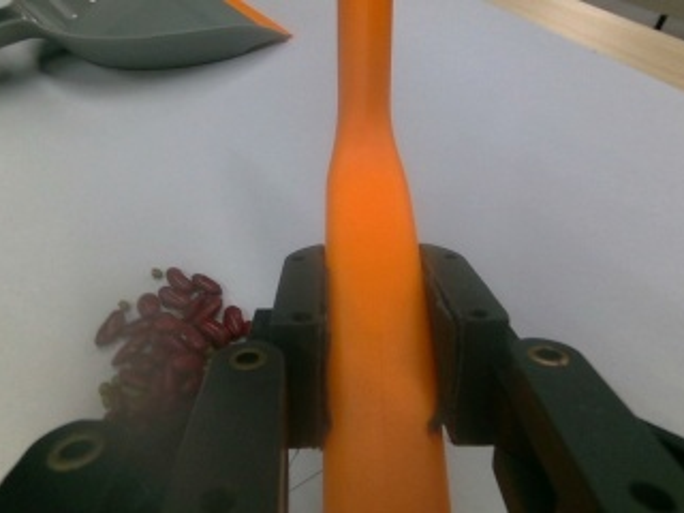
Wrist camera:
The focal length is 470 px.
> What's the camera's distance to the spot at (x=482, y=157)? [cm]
24.9 cm.
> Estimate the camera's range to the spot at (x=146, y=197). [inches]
9.2 in.
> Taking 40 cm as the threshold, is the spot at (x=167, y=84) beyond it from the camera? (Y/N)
N.
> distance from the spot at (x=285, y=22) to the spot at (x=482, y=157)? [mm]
195 mm.
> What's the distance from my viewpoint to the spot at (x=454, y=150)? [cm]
25.2 cm.
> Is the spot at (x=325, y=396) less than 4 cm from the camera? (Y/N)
N.
